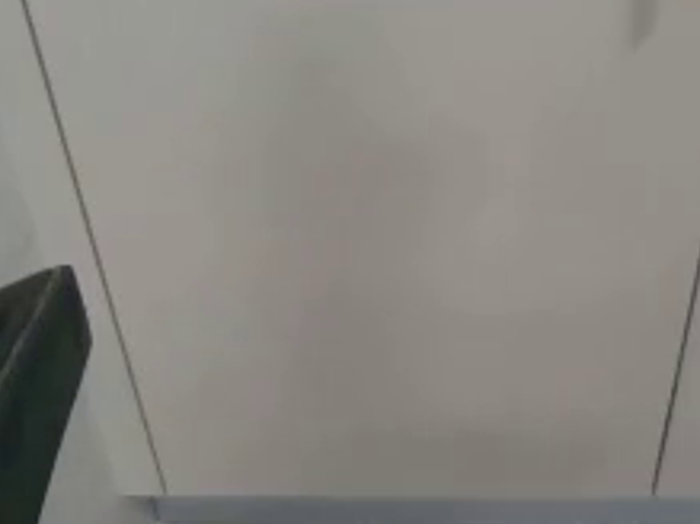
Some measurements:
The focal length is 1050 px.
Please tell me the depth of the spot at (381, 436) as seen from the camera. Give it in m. Maybe 0.810m.
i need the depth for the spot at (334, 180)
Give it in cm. It's about 66.8cm away.
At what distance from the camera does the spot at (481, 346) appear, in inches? Roughly 29.4in.
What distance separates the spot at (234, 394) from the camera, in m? Depth: 0.789m.
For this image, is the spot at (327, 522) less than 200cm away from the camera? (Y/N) Y
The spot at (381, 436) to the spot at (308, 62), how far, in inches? I get 12.6in.
